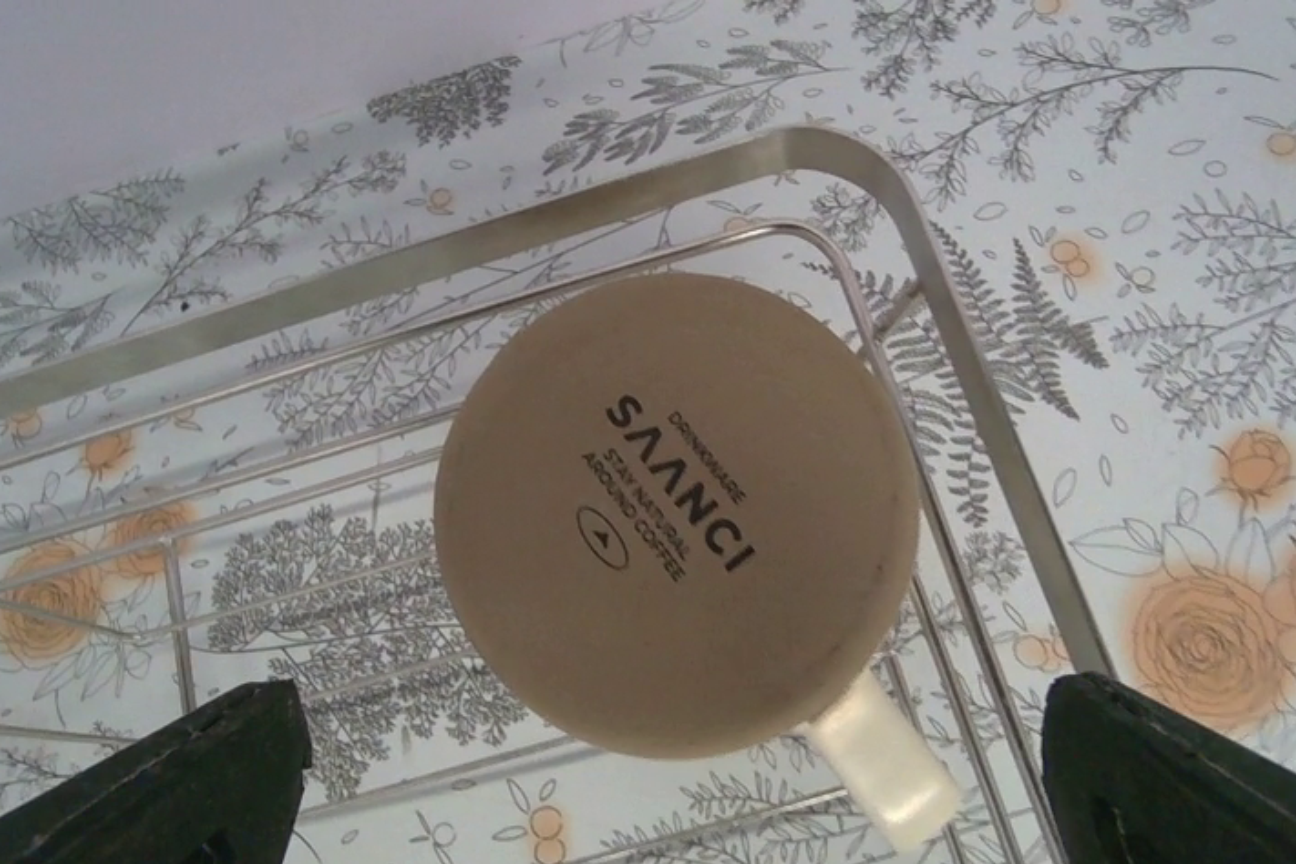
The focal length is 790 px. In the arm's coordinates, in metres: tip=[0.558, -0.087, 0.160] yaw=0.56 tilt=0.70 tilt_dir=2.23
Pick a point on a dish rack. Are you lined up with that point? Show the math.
Dish rack: at (788, 150)
Where the gripper would land if lowered vertically: (690, 698)
Gap right in the picture ≈ 0.021 m
Gap up in the picture ≈ 0.098 m
Picture right, in the arm's axes = (cos(yaw), sin(yaw)) = (cos(0.56), sin(0.56)) = (0.847, 0.531)
Picture up, in the arm's axes = (-sin(yaw), cos(yaw)) = (-0.531, 0.847)
Move = gap right × picture right + gap up × picture up = 0.021 × (0.847, 0.531) + 0.098 × (-0.531, 0.847) = (-0.034, 0.094) m
New position = tip + move = (0.558, -0.087) + (-0.034, 0.094) = (0.524, 0.007) m
Distance to move = √((-0.034)² + 0.094²) = 0.100 m
Lined up (within 0.02 m)? 0.100 ≥ 0.02, so no
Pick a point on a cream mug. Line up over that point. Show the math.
Cream mug: at (680, 478)
Where the gripper would land if lowered vertically: (690, 698)
Gap right in the picture ≈ -0.001 m
Gap up in the picture ≈ 0.037 m
Picture right, in the arm's axes = (cos(yaw), sin(yaw)) = (cos(0.56), sin(0.56)) = (0.847, 0.531)
Picture up, in the arm's axes = (-sin(yaw), cos(yaw)) = (-0.531, 0.847)
Move = gap right × picture right + gap up × picture up = -0.001 × (0.847, 0.531) + 0.037 × (-0.531, 0.847) = (-0.020, 0.031) m
New position = tip + move = (0.558, -0.087) + (-0.020, 0.031) = (0.538, -0.056) m
Distance to move = √((-0.020)² + 0.031²) = 0.037 m
Lined up already (within 0.02 m)? 0.037 ≥ 0.02, so no
